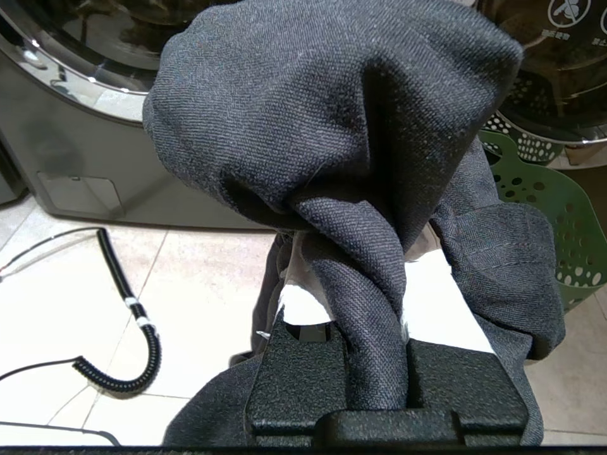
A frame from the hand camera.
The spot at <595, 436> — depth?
About 673 mm from the camera.
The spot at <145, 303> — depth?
About 832 mm from the camera.
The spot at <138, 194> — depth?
About 882 mm from the camera.
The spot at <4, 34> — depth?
About 645 mm from the camera.
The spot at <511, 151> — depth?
About 682 mm from the camera.
